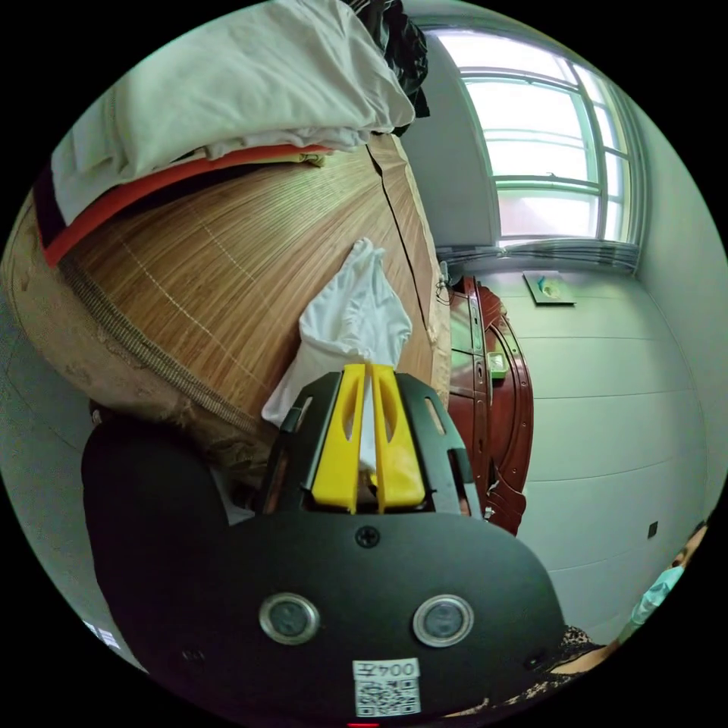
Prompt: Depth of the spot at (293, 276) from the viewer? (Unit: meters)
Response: 0.318 meters.

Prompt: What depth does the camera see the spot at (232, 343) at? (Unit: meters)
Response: 0.223 meters.

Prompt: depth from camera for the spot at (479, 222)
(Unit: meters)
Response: 2.233 meters.

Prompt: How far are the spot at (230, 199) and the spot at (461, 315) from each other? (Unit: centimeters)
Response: 233.9 centimeters.

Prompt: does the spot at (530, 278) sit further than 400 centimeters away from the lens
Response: No.

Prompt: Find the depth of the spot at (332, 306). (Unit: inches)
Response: 15.4 inches.

